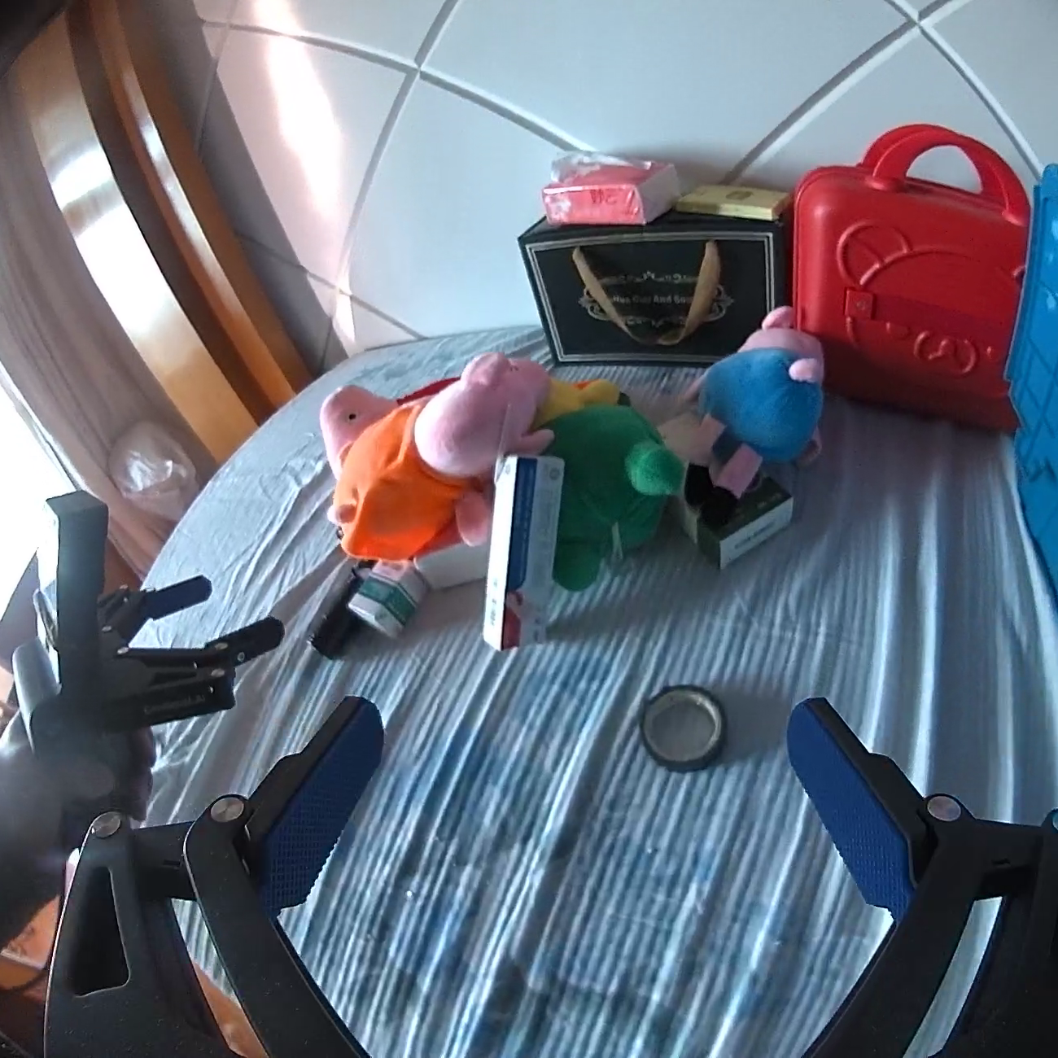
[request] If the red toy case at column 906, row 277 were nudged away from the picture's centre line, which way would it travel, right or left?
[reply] Right
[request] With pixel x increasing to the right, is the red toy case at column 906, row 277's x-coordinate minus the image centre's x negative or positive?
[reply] Positive
